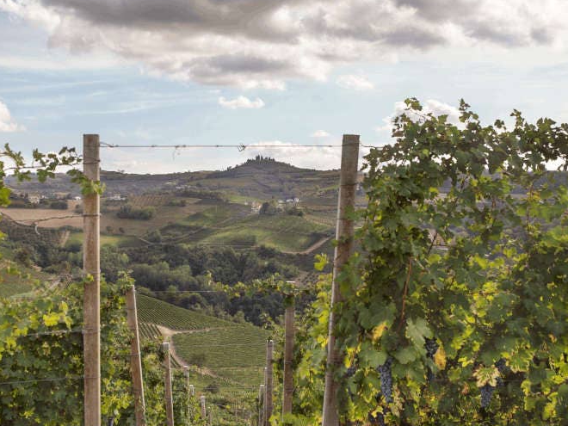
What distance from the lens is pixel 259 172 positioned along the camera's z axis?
9.71m

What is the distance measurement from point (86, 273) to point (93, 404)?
1422 millimetres

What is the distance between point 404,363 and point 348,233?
1.25 meters

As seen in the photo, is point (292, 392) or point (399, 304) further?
point (292, 392)

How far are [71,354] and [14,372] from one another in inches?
40.7

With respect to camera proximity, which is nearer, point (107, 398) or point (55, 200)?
point (55, 200)

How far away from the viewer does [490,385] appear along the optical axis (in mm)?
7009

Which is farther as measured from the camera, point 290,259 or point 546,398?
point 290,259

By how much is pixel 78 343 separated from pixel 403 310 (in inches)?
224

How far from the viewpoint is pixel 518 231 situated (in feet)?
19.3

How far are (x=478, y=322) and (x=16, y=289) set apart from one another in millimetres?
34983

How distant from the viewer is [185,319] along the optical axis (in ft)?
211

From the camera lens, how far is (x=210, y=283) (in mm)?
7583

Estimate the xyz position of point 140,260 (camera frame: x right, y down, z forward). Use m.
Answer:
(-7.10, 2.35, 27.20)

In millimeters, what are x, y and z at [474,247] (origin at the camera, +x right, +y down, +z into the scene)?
(1764, 325, 5518)

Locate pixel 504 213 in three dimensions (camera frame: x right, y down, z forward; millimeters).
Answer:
(2053, 10, 5569)

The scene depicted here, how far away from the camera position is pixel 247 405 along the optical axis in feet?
103

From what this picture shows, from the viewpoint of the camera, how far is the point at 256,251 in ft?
145

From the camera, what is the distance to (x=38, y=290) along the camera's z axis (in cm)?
613

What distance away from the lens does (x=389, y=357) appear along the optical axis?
5.38 m

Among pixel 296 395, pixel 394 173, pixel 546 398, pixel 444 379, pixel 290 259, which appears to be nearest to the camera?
pixel 394 173

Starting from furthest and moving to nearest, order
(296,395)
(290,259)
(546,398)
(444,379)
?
1. (290,259)
2. (296,395)
3. (444,379)
4. (546,398)

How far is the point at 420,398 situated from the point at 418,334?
307 centimetres
